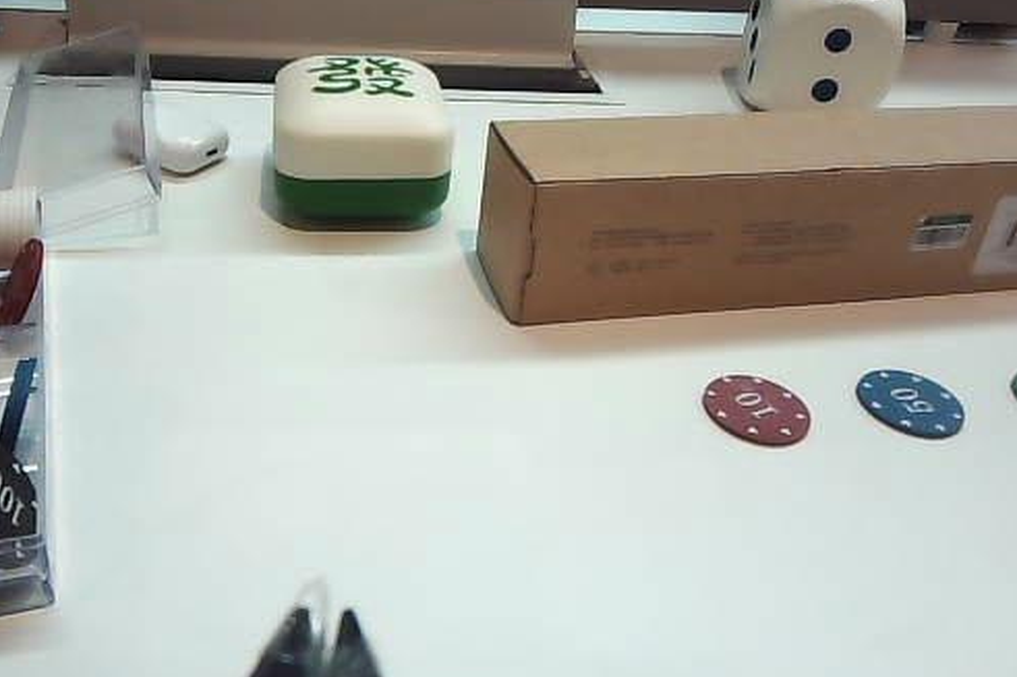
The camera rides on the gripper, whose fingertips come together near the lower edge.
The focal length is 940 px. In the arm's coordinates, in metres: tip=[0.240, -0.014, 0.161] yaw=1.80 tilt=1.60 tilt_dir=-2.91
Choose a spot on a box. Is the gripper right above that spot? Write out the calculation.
Box: at (767, 212)
Spot straight below the gripper: below the image
Offset right in the image ≈ 0.157 m
Offset up in the image ≈ 0.295 m
Image right, in the arm's axes = (cos(yaw), sin(yaw)) = (cos(1.80), sin(1.80)) = (-0.227, 0.974)
Image up, in the arm's axes = (-sin(yaw), cos(yaw)) = (-0.974, -0.227)
Move = offset right × image right + offset up × image up = 0.157 × (-0.227, 0.974) + 0.295 × (-0.974, -0.227) = (-0.323, 0.086) m
New position = tip + move = (0.240, -0.014) + (-0.323, 0.086) = (-0.083, 0.072) m
Distance to move = √((-0.323)² + 0.086²) = 0.334 m
Lined up (within 0.02 m)? 0.334 ≥ 0.02, so no
